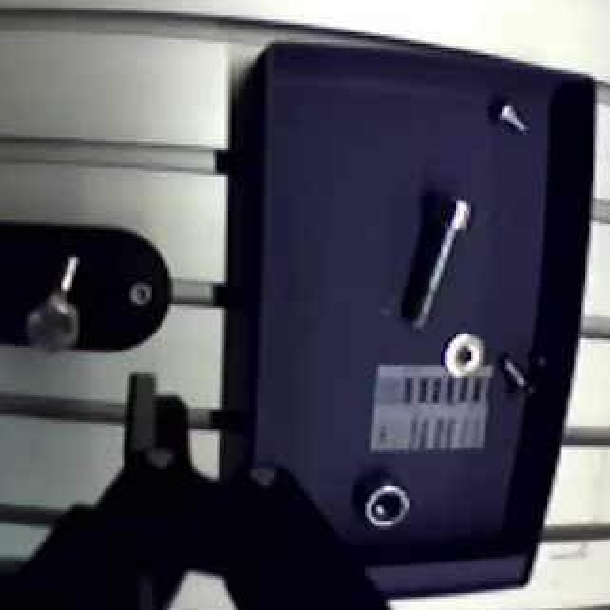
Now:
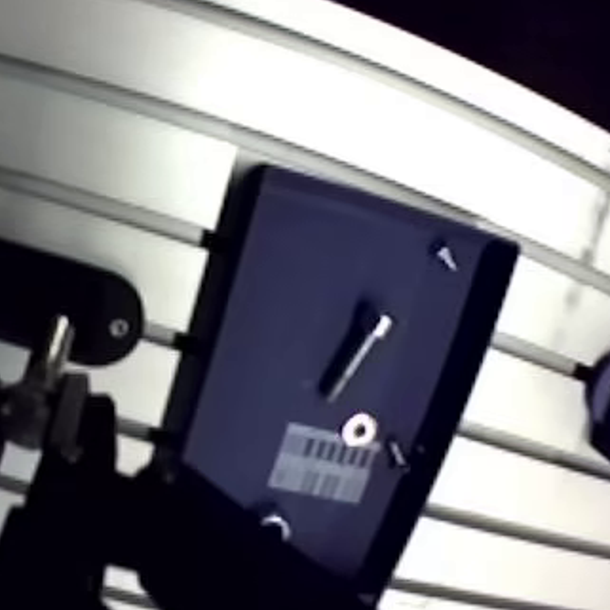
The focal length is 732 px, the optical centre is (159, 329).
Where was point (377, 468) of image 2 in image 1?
[495, 398]
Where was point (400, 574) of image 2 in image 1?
[551, 522]
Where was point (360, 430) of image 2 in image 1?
[464, 355]
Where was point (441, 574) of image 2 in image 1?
[595, 510]
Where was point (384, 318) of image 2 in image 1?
[460, 204]
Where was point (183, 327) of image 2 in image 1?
[219, 277]
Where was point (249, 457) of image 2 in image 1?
[339, 421]
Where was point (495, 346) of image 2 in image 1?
[597, 219]
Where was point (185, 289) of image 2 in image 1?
[210, 230]
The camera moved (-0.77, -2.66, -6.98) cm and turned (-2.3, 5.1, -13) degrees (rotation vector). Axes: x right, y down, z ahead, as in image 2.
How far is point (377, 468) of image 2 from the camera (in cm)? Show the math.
In image 1: (495, 398)
Lens distortion: too large to triangulate
Estimated depth ≈ 35.6 cm
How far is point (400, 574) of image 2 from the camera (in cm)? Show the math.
In image 1: (551, 522)
Lens distortion: too large to triangulate
Estimated depth ≈ 38.3 cm
